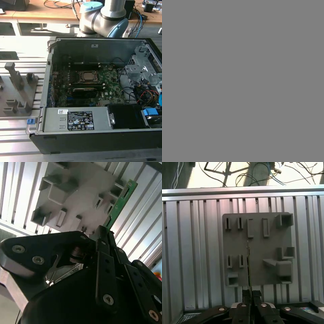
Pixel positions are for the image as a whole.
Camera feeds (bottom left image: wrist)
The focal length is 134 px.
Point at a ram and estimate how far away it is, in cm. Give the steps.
Location: (118, 204)
Edges: (105, 227), (133, 181)
Span in the image = √((133 − 105)² + (227 − 181)²) = 54 px
Actual span ≈ 6.2 cm
Distance from the camera = focal length × actual span / span in the image = 134 × 6.2 / 54 = 15.4 cm
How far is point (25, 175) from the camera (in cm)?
35.4
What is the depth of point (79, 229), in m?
0.41
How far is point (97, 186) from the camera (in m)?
0.35
